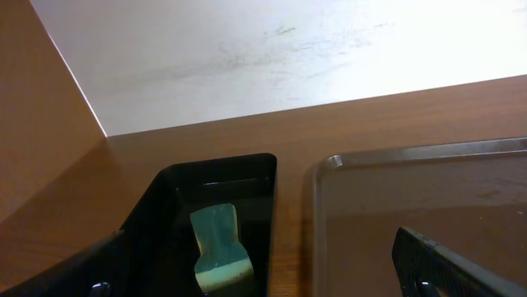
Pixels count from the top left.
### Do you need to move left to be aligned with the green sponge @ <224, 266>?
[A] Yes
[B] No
[A] Yes

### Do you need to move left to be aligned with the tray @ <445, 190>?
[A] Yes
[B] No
[B] No

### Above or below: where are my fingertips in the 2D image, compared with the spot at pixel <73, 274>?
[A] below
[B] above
[B] above

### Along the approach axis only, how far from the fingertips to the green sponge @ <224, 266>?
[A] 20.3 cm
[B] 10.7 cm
[B] 10.7 cm

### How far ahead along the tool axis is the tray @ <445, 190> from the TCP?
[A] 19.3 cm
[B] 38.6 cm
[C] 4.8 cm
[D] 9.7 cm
[A] 19.3 cm

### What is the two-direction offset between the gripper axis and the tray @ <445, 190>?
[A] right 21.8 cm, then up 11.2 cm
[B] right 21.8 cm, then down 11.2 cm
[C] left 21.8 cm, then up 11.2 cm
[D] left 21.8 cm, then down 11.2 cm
[B] right 21.8 cm, then down 11.2 cm

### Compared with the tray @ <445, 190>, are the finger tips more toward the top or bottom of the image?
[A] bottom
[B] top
[A] bottom

